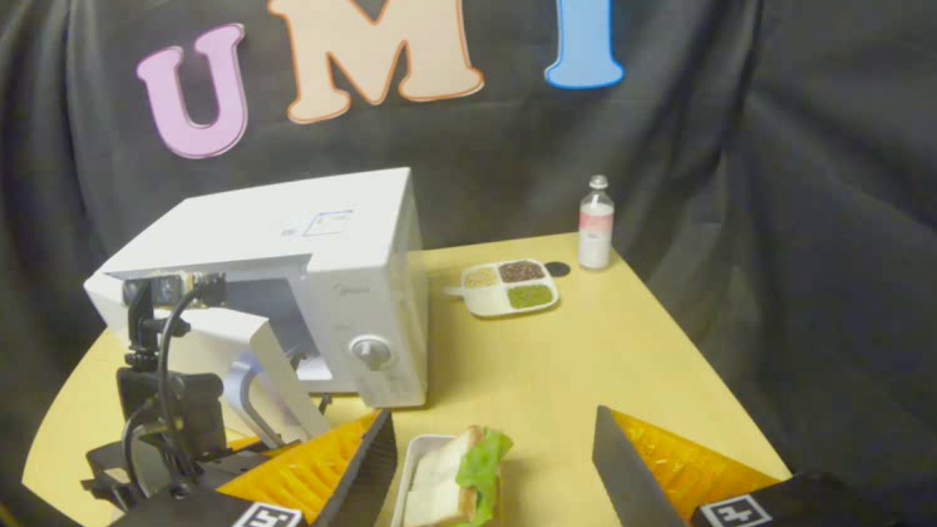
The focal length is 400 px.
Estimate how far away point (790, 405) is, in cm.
68.5
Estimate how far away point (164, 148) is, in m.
0.626
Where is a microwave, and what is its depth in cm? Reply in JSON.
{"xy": [309, 242], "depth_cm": 39.6}
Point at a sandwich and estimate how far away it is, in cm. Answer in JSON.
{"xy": [448, 506], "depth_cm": 25.4}
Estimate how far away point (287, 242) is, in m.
0.398
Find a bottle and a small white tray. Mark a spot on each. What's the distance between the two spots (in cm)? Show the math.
Bottle: at (598, 205), depth ≈ 68.3 cm
Small white tray: at (487, 299), depth ≈ 66.6 cm
Gap in the image plane ≈ 26.7 cm
Depth gap = 68.3 − 66.6 = 1.7 cm
Distance = √(gap in the image plane² + depth gap²) = √(26.7² + 1.7²) = 26.8 cm
